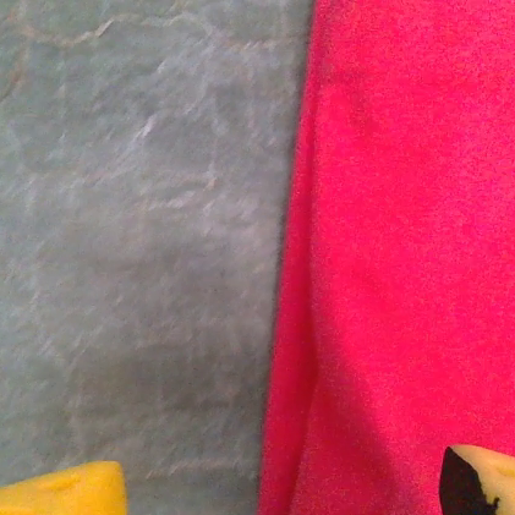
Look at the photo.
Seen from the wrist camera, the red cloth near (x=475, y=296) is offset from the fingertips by 5.2 cm to the right.
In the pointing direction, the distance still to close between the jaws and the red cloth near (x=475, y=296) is 4.8 cm.
